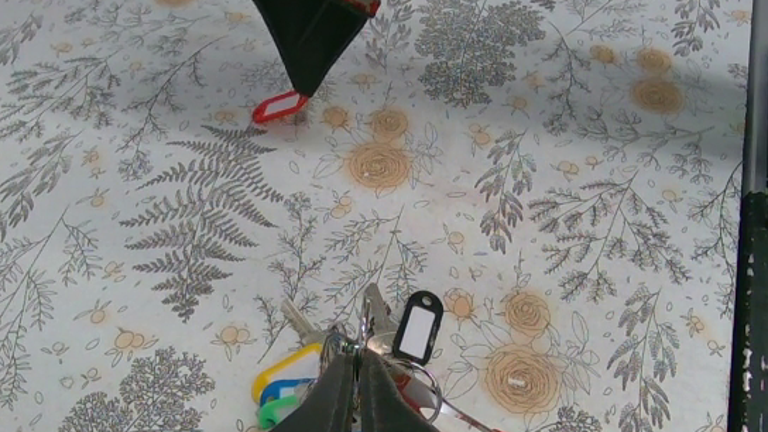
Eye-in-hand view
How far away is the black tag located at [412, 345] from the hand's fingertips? 0.157m.
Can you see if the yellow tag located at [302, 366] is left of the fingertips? Yep.
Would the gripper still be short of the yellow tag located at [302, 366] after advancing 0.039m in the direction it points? Yep.
